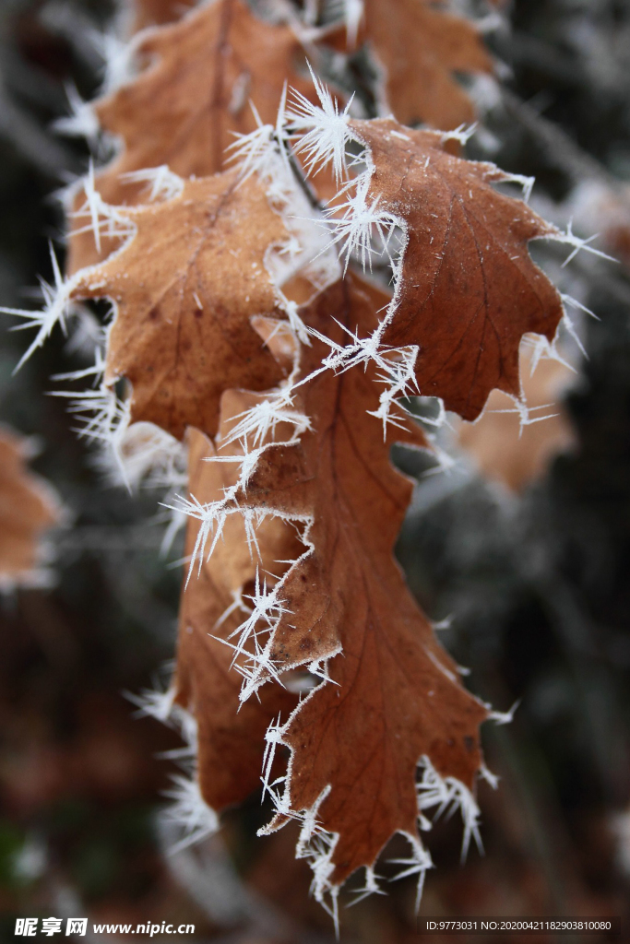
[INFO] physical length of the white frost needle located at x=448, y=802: 1.6 centimetres
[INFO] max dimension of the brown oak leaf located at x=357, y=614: 7.9 centimetres
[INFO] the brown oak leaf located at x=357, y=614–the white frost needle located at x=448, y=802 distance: 4.1 centimetres
